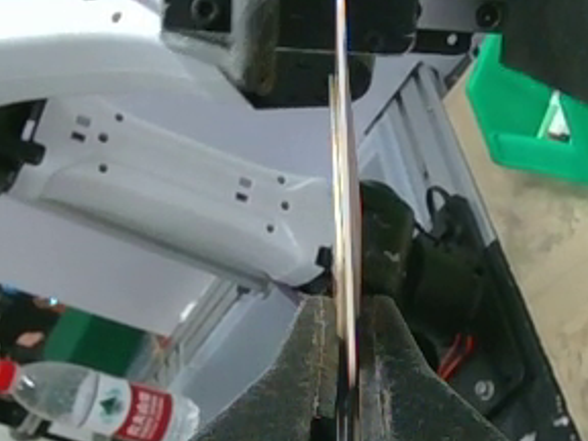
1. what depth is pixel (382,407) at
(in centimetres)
9 centimetres.
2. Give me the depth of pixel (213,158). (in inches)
22 inches.
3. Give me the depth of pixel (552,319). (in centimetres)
59 centimetres.
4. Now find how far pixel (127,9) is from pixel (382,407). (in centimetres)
32 centimetres.
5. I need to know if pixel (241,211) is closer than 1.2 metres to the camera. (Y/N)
Y.
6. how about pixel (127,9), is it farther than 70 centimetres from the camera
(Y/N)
N.
